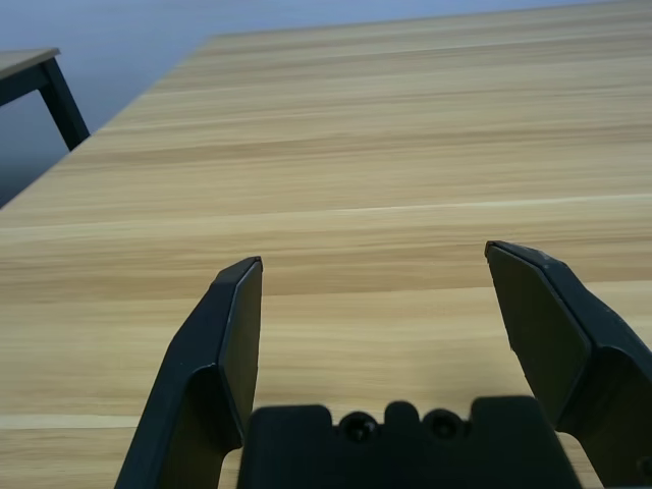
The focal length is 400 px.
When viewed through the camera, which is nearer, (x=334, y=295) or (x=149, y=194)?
(x=334, y=295)

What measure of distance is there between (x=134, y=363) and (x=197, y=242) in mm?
85

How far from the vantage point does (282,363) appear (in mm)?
169

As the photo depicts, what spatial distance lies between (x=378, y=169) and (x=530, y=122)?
0.141 m

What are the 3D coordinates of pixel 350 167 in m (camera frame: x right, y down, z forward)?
(0.019, -0.058, 0.295)

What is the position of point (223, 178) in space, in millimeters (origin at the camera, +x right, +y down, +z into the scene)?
(-76, -51, 302)

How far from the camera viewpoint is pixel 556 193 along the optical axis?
24.7 centimetres

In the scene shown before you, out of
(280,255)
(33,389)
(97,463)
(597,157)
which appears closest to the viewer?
(97,463)

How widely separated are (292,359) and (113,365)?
8.1 centimetres

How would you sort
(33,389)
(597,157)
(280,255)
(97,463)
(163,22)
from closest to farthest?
(97,463)
(33,389)
(280,255)
(597,157)
(163,22)

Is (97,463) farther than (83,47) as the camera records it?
No

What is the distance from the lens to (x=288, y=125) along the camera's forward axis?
1.197 feet

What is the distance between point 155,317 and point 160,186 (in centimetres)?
13.7

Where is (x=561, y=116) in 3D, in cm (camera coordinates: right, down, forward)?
(19.5, -10.7, 32.9)

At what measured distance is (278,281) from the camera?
0.686ft

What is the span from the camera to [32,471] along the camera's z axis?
0.145 meters

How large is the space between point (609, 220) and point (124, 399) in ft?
0.846

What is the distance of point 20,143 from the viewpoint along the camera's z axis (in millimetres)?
908

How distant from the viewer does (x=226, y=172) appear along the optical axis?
0.308 meters

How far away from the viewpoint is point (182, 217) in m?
0.266

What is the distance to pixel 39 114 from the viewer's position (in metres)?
0.865

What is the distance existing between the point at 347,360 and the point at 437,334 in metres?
0.040

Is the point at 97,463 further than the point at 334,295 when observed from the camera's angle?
No
